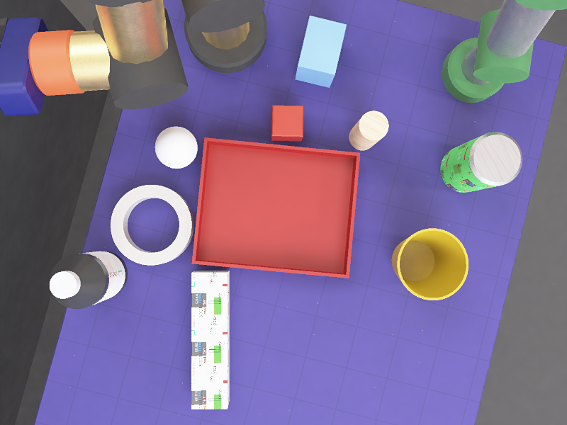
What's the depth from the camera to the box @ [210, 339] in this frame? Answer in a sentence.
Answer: From the lens, the box @ [210, 339] is about 75.0 cm away.
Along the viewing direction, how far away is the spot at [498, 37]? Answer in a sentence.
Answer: Looking through the camera, the spot at [498, 37] is about 62.5 cm away.
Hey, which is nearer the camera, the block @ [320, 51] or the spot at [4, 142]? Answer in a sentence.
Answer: Checking the block @ [320, 51] against the spot at [4, 142], the one with less depth is the block @ [320, 51].
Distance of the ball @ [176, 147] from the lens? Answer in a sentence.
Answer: The ball @ [176, 147] has a depth from the camera of 73.8 cm.
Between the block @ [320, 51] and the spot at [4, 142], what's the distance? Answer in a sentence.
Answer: The block @ [320, 51] and the spot at [4, 142] are 77.0 cm apart.
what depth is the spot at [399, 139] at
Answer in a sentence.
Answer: Relative to the camera, the spot at [399, 139] sits at a depth of 80.4 cm.
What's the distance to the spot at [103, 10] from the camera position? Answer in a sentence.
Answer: The spot at [103, 10] has a depth from the camera of 54.2 cm.
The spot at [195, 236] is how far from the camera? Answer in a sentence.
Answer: The scene depth at the spot at [195, 236] is 75.9 cm.
